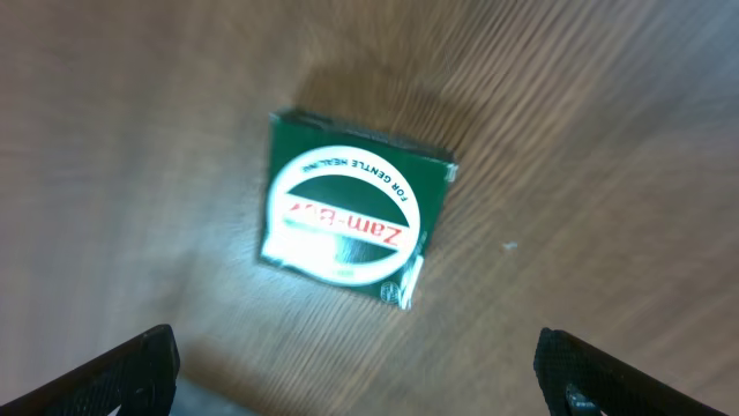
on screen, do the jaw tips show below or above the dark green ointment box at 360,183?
below
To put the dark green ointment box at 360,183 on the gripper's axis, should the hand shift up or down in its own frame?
up
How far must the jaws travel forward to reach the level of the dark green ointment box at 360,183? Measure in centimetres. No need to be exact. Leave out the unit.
6
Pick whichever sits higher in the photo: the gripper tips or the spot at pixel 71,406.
the gripper tips
